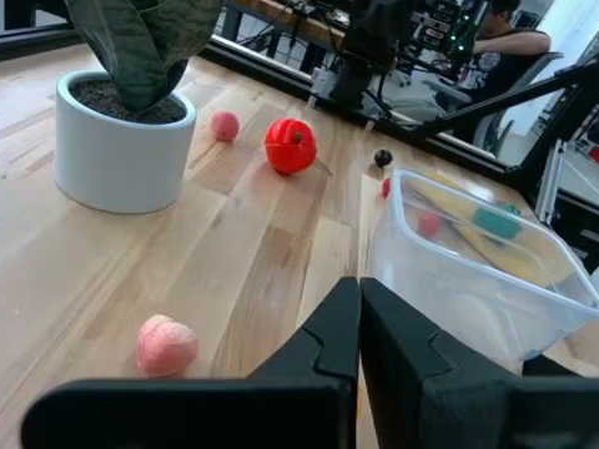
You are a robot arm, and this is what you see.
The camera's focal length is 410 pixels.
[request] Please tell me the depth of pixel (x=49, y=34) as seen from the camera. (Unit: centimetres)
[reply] Roughly 50.9 cm.
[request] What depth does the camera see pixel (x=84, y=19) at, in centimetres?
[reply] Roughly 25.1 cm.
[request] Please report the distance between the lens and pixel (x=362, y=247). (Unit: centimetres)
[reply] Roughly 39.0 cm.
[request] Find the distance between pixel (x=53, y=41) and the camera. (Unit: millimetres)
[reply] Roughly 517 mm.
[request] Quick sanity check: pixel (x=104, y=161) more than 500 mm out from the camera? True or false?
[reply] False.
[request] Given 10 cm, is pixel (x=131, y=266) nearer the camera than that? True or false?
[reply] False.
